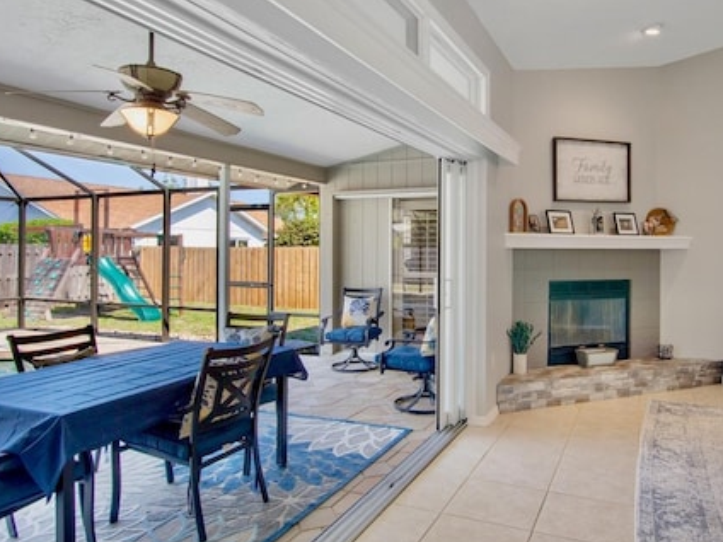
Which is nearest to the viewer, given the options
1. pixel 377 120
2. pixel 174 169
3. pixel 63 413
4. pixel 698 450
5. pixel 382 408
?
pixel 63 413

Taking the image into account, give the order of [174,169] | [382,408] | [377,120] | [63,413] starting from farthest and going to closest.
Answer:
[174,169], [382,408], [377,120], [63,413]

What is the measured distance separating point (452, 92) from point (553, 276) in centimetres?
275

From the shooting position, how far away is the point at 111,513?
9.47 ft

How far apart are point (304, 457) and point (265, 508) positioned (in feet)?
2.36

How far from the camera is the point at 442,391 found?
4.04m

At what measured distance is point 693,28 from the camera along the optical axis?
435 centimetres

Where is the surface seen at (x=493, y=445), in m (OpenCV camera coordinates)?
(0.94, 1.23, 3.70)

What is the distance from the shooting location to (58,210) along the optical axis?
7.57 m

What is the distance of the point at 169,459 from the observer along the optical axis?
275 centimetres

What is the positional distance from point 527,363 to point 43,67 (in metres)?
4.50

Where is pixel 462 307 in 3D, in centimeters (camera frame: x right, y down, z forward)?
(78, 28, 402)

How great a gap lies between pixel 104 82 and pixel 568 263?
4286mm

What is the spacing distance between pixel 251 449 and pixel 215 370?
655 millimetres

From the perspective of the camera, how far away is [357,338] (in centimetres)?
602

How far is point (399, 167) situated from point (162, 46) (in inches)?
141

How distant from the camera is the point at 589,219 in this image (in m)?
5.13

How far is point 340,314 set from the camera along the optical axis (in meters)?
7.03

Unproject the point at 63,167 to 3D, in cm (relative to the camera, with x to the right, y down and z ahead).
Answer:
(-373, -131, 722)

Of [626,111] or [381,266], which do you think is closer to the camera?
[626,111]

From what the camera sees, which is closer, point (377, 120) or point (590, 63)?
point (377, 120)

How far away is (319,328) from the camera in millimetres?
7173

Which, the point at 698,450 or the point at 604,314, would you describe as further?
the point at 604,314
